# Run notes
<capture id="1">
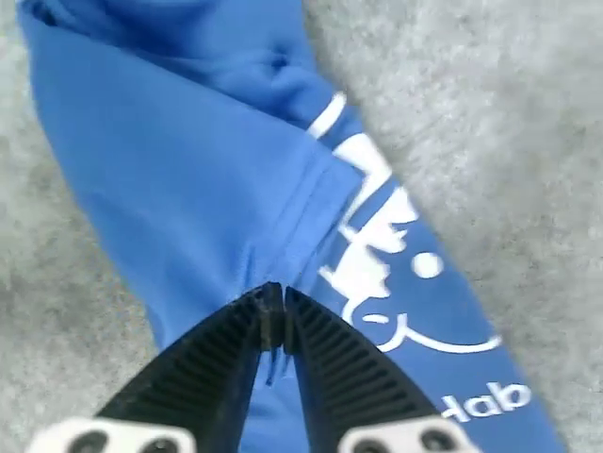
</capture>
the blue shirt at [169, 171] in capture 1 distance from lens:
151 mm
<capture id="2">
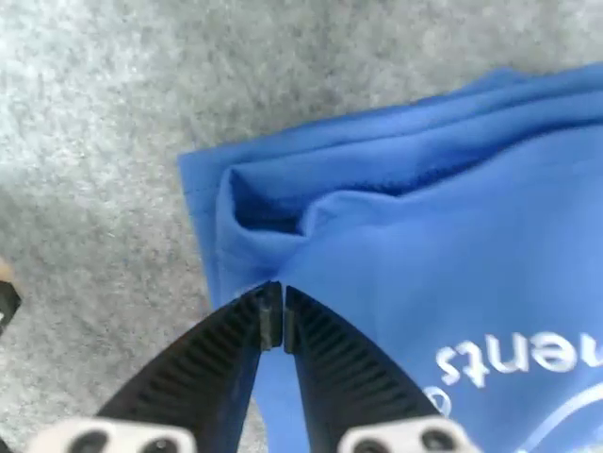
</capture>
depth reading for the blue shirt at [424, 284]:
148 mm
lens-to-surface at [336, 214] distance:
136 mm
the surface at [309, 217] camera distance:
134 mm
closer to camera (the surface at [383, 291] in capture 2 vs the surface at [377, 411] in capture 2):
the surface at [377, 411] in capture 2
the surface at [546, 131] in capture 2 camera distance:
125 mm
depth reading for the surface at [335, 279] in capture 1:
178 mm
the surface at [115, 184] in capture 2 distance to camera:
147 mm
